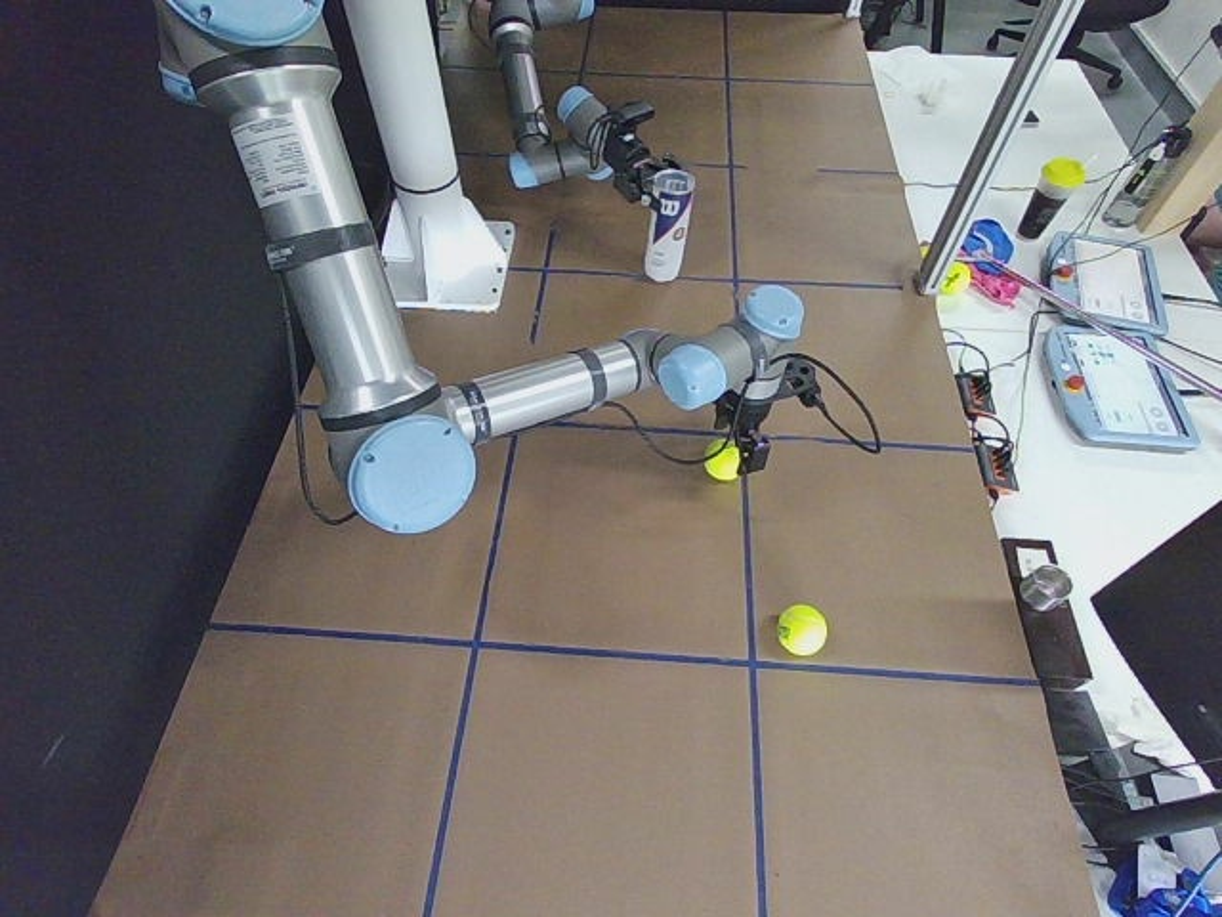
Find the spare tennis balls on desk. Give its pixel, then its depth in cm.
(959, 277), 154.6 cm
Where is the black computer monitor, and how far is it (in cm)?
(1165, 616), 88.4 cm
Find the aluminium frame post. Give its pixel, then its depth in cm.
(1047, 35), 101.9 cm
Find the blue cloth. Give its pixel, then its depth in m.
(988, 243), 1.678 m
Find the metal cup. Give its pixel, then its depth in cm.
(1041, 589), 108.0 cm
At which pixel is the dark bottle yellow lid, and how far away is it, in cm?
(1060, 174), 156.2 cm
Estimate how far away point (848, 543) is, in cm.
112.1
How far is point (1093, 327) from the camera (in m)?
1.48
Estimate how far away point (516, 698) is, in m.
0.98
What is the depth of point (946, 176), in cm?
185.2
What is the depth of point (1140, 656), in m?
0.94
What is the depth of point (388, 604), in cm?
105.9
